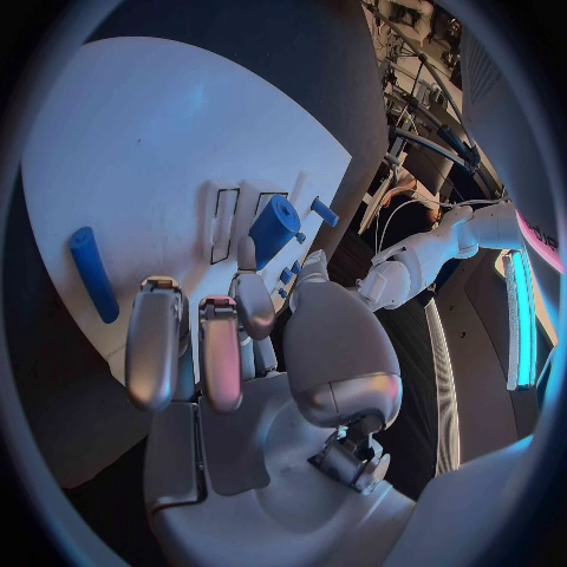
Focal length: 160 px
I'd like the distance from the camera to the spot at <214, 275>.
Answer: The spot at <214, 275> sits 156 millimeters from the camera.
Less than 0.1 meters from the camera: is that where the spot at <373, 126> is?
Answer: No.
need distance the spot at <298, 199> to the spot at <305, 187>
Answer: In the real scene, the spot at <298, 199> and the spot at <305, 187> are separated by 16 millimeters, point to point.
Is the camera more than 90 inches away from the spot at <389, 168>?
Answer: No.
